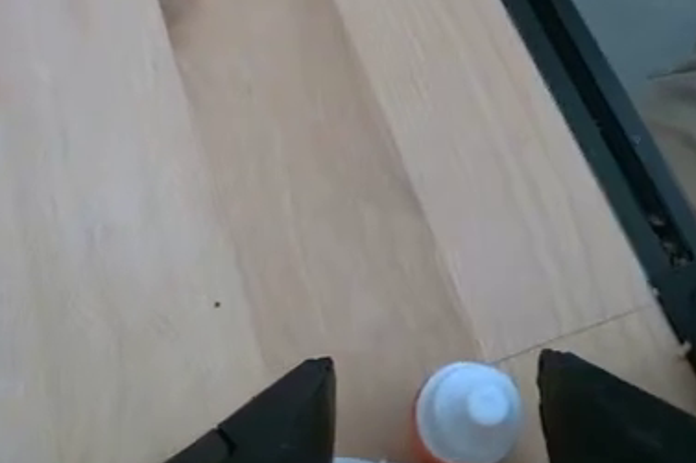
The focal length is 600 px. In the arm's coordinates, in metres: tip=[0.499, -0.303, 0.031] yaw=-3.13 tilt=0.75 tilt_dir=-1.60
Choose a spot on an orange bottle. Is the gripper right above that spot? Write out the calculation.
Orange bottle: pixel (468, 417)
Going straight down, the gripper lands at: (420, 392)
Error right in the picture ≈ 0.003 m
Error up in the picture ≈ -0.011 m
Picture right, in the arm's axes = (cos(yaw), sin(yaw)) = (cos(-3.13), sin(-3.13)) = (-1.000, -0.012)
Picture up, in the arm's axes = (-sin(yaw), cos(yaw)) = (0.012, -1.000)
Move = error right · picture right + error up · picture up = 0.003 · (-1.000, -0.012) + (-0.011) · (0.012, -1.000) = (-0.003, 0.011) m
Goal = tip + move = (0.499, -0.303) + (-0.003, 0.011) = (0.496, -0.292) m
Distance to move = √((-0.003)² + 0.011²) = 0.011 m
Lined up (within 0.02 m)? 0.011 < 0.02, so yes
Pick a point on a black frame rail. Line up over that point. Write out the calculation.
Black frame rail: pixel (595, 130)
Going straight down, the gripper lands at: (420, 392)
Error right in the picture ≈ 0.046 m
Error up in the picture ≈ 0.066 m
Picture right, in the arm's axes = (cos(yaw), sin(yaw)) = (cos(-3.13), sin(-3.13)) = (-1.000, -0.012)
Picture up, in the arm's axes = (-sin(yaw), cos(yaw)) = (0.012, -1.000)
Move = error right · picture right + error up · picture up = 0.046 · (-1.000, -0.012) + 0.066 · (0.012, -1.000) = (-0.045, -0.067) m
Goal = tip + move = (0.499, -0.303) + (-0.045, -0.067) = (0.454, -0.370) m
Distance to move = √((-0.045)² + (-0.067)²) = 0.081 m
Lined up before moving (within 0.02 m)? 0.081 ≥ 0.02, so no
